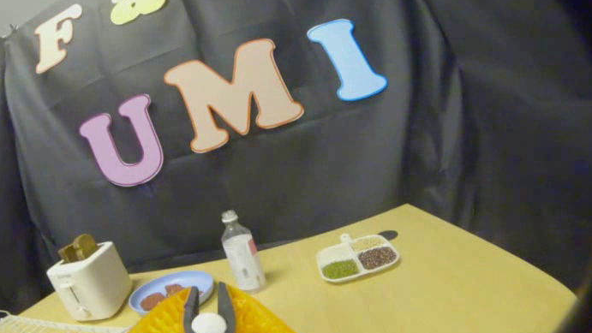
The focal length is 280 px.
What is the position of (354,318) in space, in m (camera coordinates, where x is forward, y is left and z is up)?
(0.372, -0.110, -0.261)

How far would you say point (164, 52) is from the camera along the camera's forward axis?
828mm

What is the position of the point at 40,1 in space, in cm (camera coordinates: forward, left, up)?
(75.0, 122.3, 109.4)

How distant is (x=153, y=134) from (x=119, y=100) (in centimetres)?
20.6

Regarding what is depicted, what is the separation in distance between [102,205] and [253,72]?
0.772m

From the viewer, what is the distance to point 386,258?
0.518m

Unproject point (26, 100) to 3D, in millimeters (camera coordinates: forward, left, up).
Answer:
(756, 1111, 364)

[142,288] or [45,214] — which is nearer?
[142,288]

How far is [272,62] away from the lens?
860 millimetres

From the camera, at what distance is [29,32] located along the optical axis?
0.744m

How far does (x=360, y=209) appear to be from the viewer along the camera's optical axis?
869 millimetres

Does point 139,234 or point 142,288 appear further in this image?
point 139,234

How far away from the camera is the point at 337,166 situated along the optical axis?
34.43 inches

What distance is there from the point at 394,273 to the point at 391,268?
0.022 meters

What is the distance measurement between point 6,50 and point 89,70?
0.692 m

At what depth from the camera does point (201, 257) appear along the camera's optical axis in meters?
0.893

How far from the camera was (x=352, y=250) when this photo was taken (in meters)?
0.594

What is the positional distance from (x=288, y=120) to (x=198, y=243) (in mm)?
565

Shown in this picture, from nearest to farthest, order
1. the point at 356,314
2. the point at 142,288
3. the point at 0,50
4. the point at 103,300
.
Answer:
the point at 356,314, the point at 103,300, the point at 142,288, the point at 0,50

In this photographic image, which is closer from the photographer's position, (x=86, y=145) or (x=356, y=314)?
(x=356, y=314)

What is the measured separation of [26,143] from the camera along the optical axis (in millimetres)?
752

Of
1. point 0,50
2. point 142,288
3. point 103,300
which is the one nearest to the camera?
point 103,300

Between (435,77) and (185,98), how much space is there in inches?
34.32
